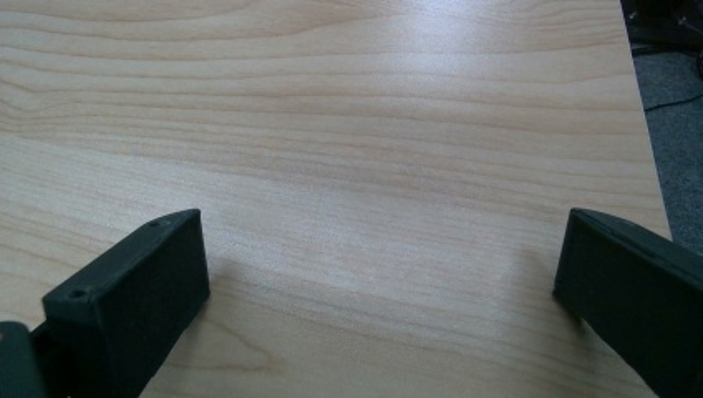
Q1. Checking: how far is the spot at (264, 327) from the spot at (372, 362)?
[A] 3.6 centimetres
[B] 1.7 centimetres
A1. [A] 3.6 centimetres

Q2. Give the 3D distance separating the spot at (453, 161) and the spot at (274, 350).
[A] 3.1 centimetres
[B] 9.3 centimetres
[C] 5.3 centimetres
A2. [B] 9.3 centimetres

Q3. which is nearer, the spot at (453, 161) or the spot at (274, 350)
[A] the spot at (453, 161)
[B] the spot at (274, 350)
A3. [B] the spot at (274, 350)

Q4. Is it the case that the spot at (30, 85) is closer to the camera than the spot at (372, 362)?
[A] No
[B] Yes
A4. [A] No

Q5. What's the z-distance of the spot at (460, 201) from the camera?
[A] 28.7 centimetres
[B] 13.2 centimetres
[C] 6.0 centimetres
A5. [B] 13.2 centimetres

